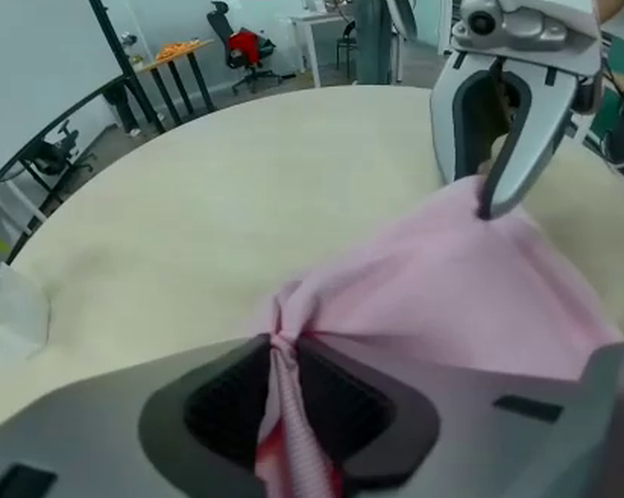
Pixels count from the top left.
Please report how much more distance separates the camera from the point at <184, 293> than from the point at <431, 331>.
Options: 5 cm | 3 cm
3 cm

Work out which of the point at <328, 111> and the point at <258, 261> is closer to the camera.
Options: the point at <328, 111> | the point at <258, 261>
the point at <258, 261>

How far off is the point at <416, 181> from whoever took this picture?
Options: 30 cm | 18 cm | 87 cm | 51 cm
18 cm

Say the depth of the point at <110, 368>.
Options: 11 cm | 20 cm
11 cm

